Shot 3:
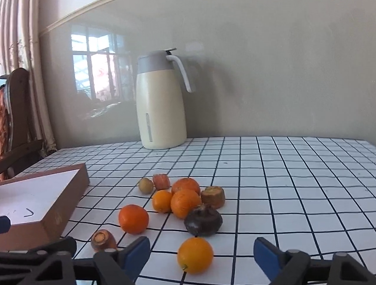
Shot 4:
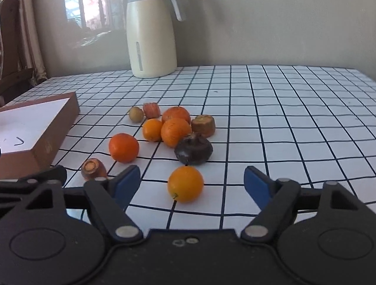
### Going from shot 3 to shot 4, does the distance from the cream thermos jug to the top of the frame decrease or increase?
decrease

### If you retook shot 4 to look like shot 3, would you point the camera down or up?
up

